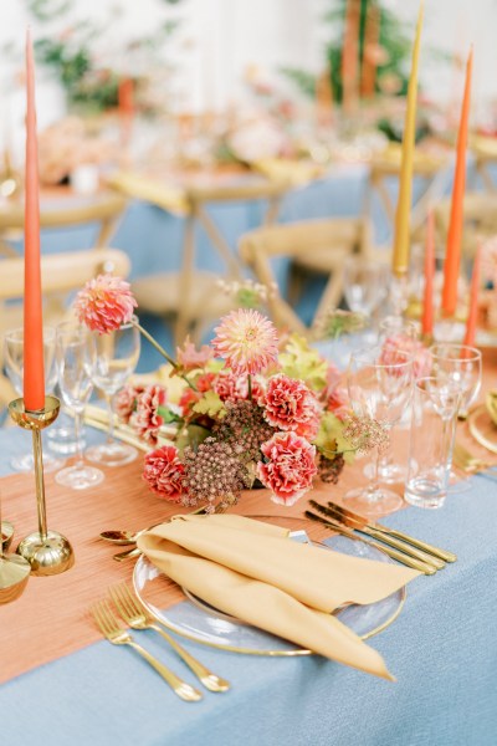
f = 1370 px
**Question:** i need the depth for the pink flower arrangement in background at column 229, row 409
Answer in m. Return JSON.
**Answer:** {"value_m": 1.61}

**Question:** Are the camera and the gold-rimmed plate at column 245, row 633 separated by more than 0.6 meters? Return JSON.
**Answer:** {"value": true}

**Question:** Which is closer: the orange taper candle at column 31, row 259, the wine glass at column 76, row 396? Return JSON.
**Answer:** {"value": "orange taper candle"}

**Question:** how far between the spot at pixel column 495, row 552 and the pink flower arrangement in background at column 229, row 409
Answer in m. Return JSON.
**Answer:** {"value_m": 0.35}

**Question:** For this image, determine the depth of the gold candlestick holder at column 41, row 540. Answer in m. Return JSON.
**Answer:** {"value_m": 1.52}

**Question:** what is distance of the yellow folded napkin at column 275, row 580 to the camera
Answer in m. Return JSON.
**Answer:** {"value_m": 1.44}

